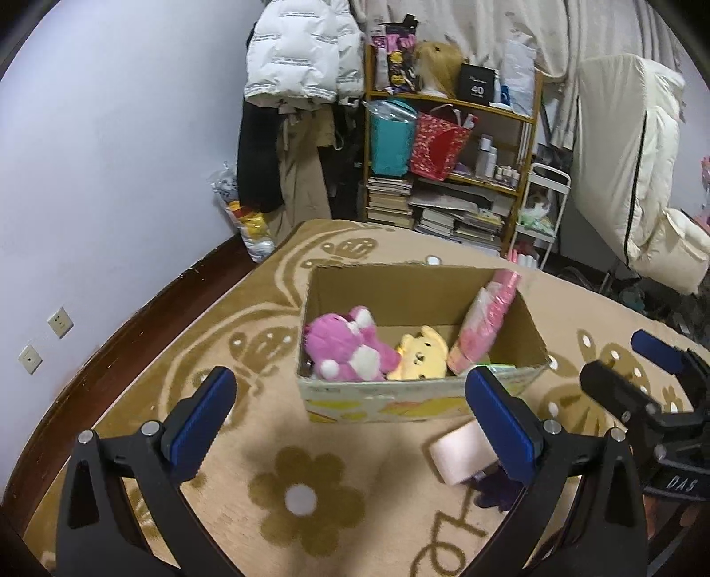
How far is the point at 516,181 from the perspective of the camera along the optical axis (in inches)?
36.75

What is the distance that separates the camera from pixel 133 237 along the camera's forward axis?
771mm

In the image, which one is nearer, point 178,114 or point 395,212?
point 178,114

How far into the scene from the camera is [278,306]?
43.0cm

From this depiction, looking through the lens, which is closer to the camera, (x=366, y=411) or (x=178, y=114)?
(x=366, y=411)

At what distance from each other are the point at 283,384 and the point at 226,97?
3.952 ft

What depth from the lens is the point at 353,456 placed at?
0.25 metres

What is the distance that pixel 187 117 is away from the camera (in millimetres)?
776

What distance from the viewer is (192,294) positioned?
43.61 inches

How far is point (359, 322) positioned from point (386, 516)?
0.20m

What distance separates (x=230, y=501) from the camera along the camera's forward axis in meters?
0.20

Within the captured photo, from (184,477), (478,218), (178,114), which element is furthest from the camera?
(478,218)

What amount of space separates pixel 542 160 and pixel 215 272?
1573mm

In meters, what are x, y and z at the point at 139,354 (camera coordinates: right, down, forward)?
(-0.870, 0.269, 0.852)

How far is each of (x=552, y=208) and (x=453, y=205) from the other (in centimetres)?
47.5

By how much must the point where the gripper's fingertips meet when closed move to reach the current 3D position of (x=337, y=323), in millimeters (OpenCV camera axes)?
(-12, -5, 108)

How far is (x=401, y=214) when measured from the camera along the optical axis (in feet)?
3.83

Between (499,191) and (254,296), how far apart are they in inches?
39.87

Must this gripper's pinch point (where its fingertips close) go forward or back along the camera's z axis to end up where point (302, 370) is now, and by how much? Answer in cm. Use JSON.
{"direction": "forward", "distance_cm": 8.8}

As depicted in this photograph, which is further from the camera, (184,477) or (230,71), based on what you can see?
(230,71)

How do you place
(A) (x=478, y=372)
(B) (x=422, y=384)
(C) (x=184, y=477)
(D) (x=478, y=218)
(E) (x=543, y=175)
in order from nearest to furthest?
(C) (x=184, y=477)
(A) (x=478, y=372)
(B) (x=422, y=384)
(E) (x=543, y=175)
(D) (x=478, y=218)

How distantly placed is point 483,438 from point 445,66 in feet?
3.80

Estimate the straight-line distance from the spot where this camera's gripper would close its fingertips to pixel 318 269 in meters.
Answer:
0.18

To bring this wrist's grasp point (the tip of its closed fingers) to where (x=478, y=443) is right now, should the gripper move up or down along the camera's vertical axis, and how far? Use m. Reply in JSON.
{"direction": "down", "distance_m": 0.112}

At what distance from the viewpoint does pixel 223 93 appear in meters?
0.86

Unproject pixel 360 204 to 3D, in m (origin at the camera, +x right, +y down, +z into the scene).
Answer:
(0.043, -0.386, 1.207)

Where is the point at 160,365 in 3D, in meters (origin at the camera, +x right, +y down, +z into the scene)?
(-0.283, 0.114, 0.324)
